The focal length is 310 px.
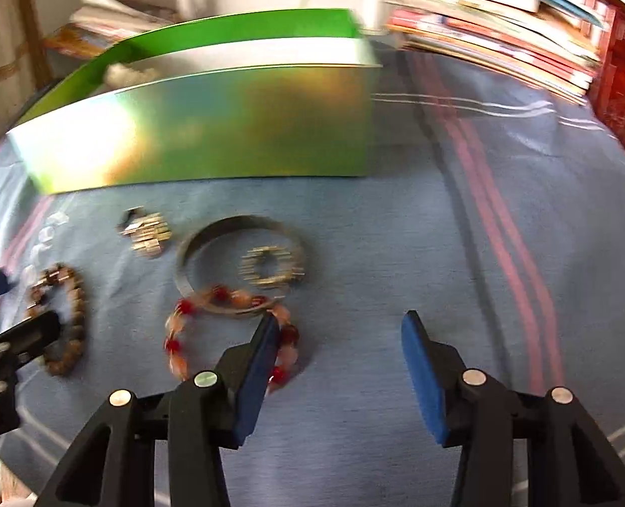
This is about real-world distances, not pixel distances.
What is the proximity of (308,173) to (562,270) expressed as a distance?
16.7 cm

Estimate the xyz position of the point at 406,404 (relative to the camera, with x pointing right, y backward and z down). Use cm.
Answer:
(3.6, -10.9, 6.1)

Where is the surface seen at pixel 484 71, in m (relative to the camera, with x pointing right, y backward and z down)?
(0.198, -0.276, -0.215)

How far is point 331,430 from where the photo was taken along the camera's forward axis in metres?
0.105

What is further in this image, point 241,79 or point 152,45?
point 152,45

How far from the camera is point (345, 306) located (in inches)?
5.40

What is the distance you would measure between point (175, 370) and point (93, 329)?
0.194 ft

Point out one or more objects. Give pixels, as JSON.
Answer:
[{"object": "red bracelet", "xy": [226, 332]}]

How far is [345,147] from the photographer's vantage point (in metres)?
0.167

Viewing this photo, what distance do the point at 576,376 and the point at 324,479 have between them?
12.8cm

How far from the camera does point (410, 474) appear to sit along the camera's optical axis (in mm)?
92

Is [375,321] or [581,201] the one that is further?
[581,201]

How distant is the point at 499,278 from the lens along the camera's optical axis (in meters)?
0.140

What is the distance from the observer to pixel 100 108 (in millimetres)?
137

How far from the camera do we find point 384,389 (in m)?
0.114

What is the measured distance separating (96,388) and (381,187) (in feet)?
0.639

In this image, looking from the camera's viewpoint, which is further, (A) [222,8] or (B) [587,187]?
(A) [222,8]

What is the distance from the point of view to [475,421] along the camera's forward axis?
0.186 ft
